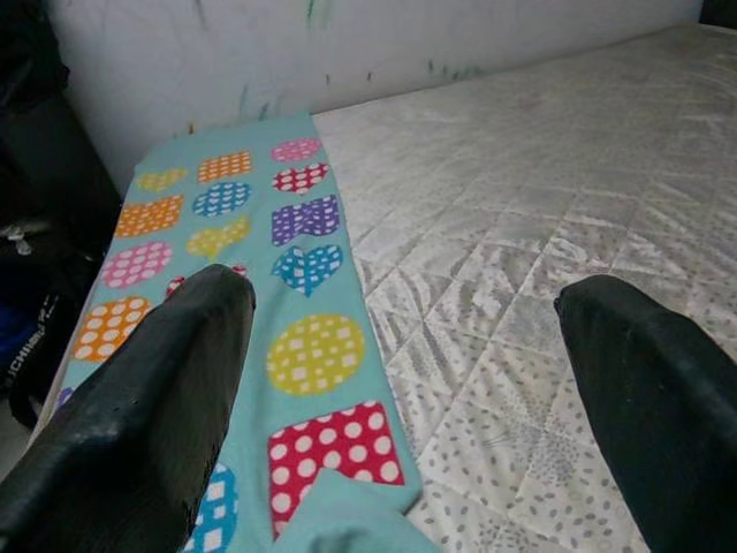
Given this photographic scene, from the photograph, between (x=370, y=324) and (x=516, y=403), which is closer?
(x=516, y=403)

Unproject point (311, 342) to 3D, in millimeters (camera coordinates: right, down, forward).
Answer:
(-82, 99, 641)

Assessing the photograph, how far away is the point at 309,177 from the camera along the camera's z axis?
40.66 inches

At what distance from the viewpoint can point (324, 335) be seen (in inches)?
25.50

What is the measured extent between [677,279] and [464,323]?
294 millimetres

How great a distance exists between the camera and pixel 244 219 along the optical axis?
93.1 cm

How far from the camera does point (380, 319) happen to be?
0.66m

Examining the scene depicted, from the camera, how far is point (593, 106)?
3.677ft

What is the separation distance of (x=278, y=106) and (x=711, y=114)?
3.528ft

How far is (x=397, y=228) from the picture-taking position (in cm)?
83.5

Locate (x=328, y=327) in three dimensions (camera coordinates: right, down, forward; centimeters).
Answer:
(-6.0, 8.1, 65.8)

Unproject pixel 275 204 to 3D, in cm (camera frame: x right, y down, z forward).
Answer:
(-19.6, -13.5, 96.1)

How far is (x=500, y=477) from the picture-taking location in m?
0.46

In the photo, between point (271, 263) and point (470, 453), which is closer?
point (470, 453)

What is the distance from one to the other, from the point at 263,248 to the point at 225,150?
509 millimetres

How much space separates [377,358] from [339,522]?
0.23 meters

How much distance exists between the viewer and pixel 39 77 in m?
0.94

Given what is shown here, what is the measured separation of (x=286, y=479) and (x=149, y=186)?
2.873ft

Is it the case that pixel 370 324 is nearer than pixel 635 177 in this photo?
Yes

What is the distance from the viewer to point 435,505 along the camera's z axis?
0.45 meters

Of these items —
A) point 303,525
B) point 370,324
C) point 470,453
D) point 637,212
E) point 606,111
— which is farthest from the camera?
point 606,111

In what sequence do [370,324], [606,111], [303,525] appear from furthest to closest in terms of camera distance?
[606,111]
[370,324]
[303,525]

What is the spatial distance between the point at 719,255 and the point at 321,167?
0.76m
